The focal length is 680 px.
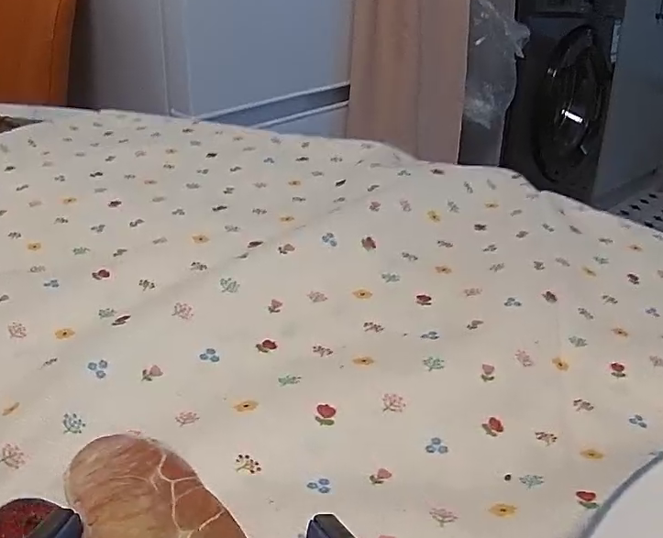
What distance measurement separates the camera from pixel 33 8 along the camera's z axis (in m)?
0.900

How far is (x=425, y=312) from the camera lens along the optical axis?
279mm

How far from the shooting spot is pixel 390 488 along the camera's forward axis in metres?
0.196

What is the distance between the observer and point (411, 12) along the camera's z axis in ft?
3.619

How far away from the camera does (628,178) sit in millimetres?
2267

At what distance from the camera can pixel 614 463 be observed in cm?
20.7

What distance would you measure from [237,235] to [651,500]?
22.7 centimetres

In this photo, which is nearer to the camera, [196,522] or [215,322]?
[196,522]

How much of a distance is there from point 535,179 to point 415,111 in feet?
2.130

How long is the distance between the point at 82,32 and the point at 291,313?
0.932 meters

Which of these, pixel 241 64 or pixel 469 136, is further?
pixel 469 136

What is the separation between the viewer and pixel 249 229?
0.332 metres

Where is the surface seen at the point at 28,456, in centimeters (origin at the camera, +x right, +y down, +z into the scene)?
(-9.3, 5.7, 19.1)

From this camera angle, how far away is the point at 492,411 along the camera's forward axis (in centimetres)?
22.7

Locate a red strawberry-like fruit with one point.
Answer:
[15, 523]

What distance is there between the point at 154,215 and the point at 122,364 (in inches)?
4.97

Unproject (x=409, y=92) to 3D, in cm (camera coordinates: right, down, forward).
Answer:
(14.2, -30.7, 116.1)

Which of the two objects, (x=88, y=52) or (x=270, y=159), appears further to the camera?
(x=88, y=52)
